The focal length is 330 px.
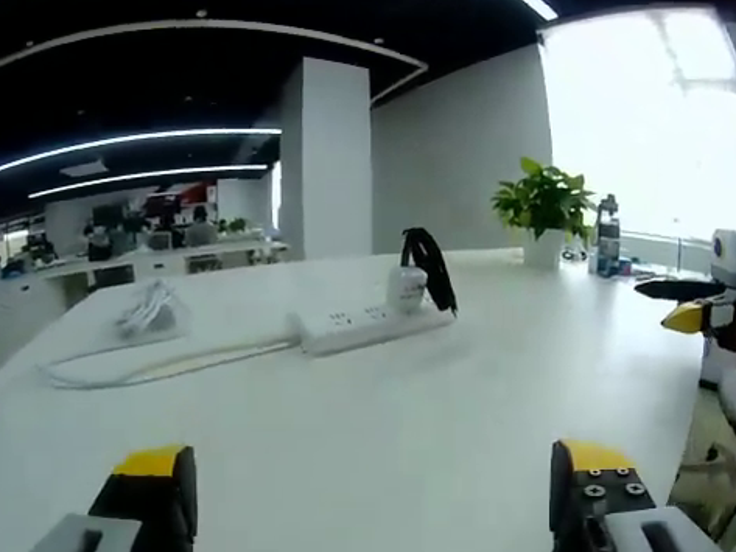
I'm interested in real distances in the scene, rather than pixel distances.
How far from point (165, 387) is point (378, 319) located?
0.749 feet

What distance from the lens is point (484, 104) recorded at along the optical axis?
261.4cm

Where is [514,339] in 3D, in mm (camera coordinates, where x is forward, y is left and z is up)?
(345, -167, -71)

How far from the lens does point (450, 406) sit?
21.8 cm

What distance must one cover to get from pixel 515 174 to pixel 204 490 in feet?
9.390

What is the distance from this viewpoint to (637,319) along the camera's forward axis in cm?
38.9

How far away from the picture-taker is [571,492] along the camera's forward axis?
0.060m

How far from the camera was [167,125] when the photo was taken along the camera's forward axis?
3741 mm

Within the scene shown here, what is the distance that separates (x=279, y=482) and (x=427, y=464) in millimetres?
81

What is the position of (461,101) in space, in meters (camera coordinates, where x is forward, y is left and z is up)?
(2.830, -0.914, 1.726)

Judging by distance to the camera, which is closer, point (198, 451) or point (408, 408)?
point (198, 451)

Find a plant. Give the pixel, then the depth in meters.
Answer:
(545,201), 0.915 meters

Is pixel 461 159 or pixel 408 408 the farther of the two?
pixel 461 159

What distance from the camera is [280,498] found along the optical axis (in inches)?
5.16

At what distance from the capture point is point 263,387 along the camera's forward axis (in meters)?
0.246

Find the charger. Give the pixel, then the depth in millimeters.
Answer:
[408,285], 379 millimeters

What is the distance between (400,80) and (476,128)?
45.10 inches

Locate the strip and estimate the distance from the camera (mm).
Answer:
[371, 325], 346 mm

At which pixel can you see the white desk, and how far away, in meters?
(368, 481), 0.147 meters

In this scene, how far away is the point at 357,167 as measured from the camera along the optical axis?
3.135 metres

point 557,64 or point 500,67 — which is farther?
point 500,67
